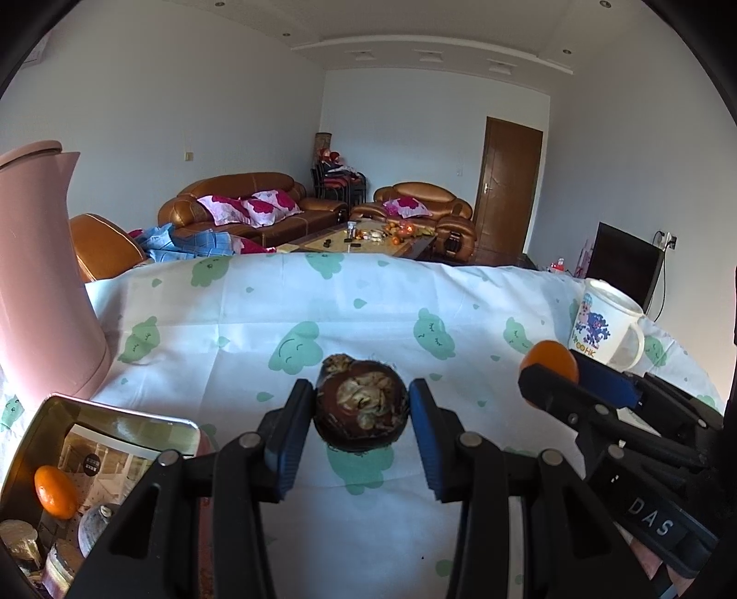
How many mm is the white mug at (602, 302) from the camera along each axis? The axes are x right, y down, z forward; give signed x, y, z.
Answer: (290, -15, 244)
